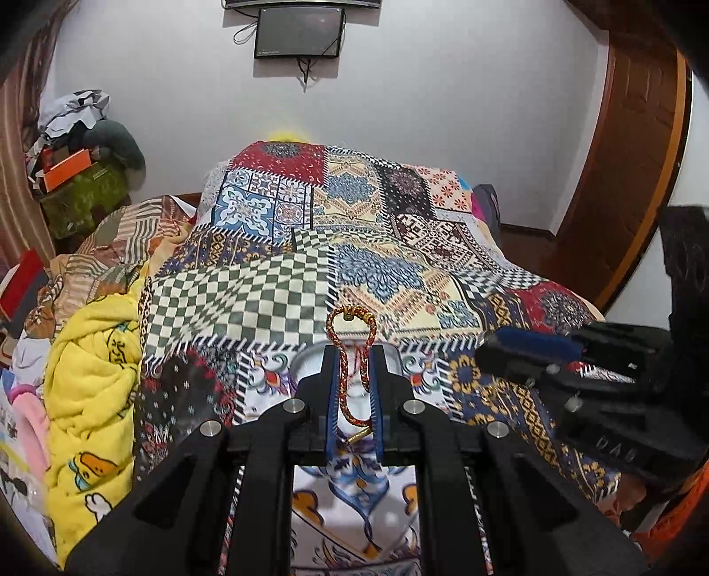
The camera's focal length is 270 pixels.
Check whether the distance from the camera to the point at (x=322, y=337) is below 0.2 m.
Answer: No.
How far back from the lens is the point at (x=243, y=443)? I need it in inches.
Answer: 2.5 in.
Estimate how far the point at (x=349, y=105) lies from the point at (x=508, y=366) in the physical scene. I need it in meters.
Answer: 1.415 m.
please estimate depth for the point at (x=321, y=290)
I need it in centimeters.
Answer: 29.6 cm.
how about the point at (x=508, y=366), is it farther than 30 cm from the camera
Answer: No.
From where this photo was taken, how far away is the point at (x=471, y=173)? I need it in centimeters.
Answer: 149.5 cm.
